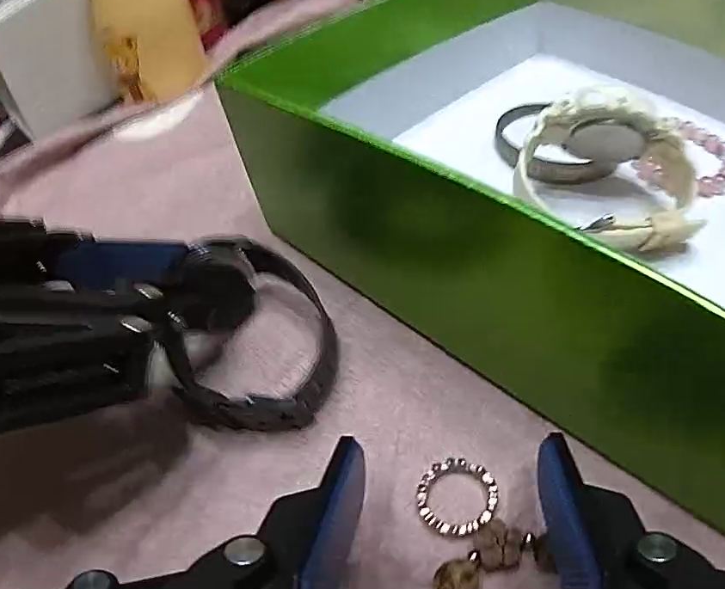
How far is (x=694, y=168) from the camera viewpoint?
0.523ft

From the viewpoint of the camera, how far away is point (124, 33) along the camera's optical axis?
29.9 centimetres

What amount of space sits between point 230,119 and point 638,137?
14.8 centimetres

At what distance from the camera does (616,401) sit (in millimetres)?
110

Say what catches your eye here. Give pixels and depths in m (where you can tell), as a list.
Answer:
- cream watch (598,144): 0.181 m
- green box (546,315): 0.111 m
- small beaded ring (457,498)

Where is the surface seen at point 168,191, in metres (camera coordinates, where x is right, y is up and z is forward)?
(-0.103, 0.054, 0.262)

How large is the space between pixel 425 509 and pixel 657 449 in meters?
0.06

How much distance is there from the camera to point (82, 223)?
0.26 metres

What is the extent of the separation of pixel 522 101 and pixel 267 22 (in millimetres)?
214

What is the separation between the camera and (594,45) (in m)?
0.25

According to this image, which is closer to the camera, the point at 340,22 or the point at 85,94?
the point at 340,22

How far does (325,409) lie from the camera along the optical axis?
0.533ft

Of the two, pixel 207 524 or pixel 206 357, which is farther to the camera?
pixel 206 357

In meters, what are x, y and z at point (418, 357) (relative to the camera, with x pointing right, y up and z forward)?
(0.018, -0.020, 0.168)

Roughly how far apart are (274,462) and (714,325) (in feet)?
0.41

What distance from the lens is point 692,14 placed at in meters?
0.20

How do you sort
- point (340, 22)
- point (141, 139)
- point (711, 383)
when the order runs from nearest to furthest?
point (711, 383) → point (340, 22) → point (141, 139)

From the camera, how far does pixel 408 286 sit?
0.508 ft
